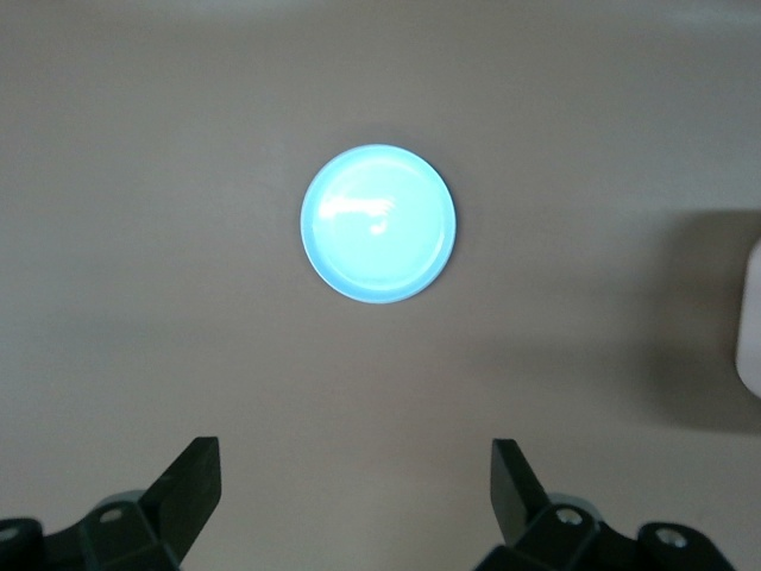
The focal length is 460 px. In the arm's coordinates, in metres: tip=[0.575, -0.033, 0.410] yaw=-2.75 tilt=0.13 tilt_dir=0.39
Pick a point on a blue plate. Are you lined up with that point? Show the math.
Blue plate: at (378, 225)
Going straight down, the gripper lands at: (418, 311)
Offset right in the picture ≈ -0.047 m
Offset up in the picture ≈ 0.106 m
Picture right, in the arm's axes = (cos(yaw), sin(yaw)) = (cos(-2.75), sin(-2.75)) = (-0.924, -0.382)
Picture up, in the arm's axes = (-sin(yaw), cos(yaw)) = (0.382, -0.924)
Move = offset right × picture right + offset up × picture up = -0.047 × (-0.924, -0.382) + 0.106 × (0.382, -0.924) = (0.084, -0.080) m
New position = tip + move = (0.575, -0.033) + (0.084, -0.080) = (0.659, -0.113) m
Distance to move = √(0.084² + (-0.080)²) = 0.116 m
Lined up (within 0.02 m)? 0.116 ≥ 0.02, so no
